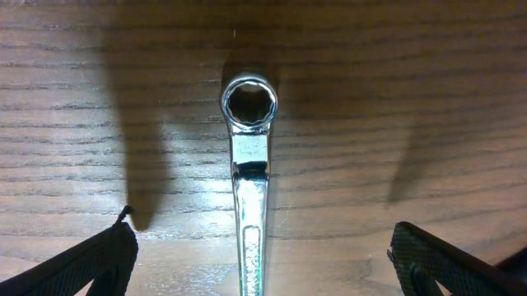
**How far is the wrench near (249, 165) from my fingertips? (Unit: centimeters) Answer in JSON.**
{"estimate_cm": 3}

